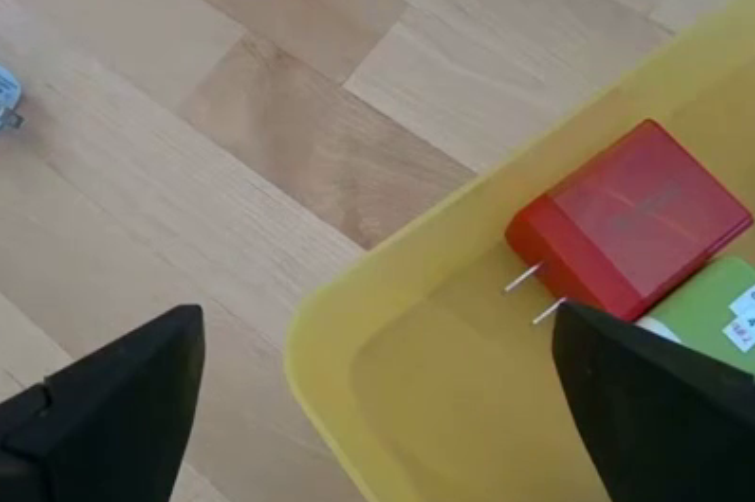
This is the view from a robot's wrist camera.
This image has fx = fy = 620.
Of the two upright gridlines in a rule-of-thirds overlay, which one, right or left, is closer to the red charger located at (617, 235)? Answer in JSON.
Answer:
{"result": "right"}
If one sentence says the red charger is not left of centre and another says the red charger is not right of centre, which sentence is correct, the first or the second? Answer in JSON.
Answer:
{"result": "the first"}
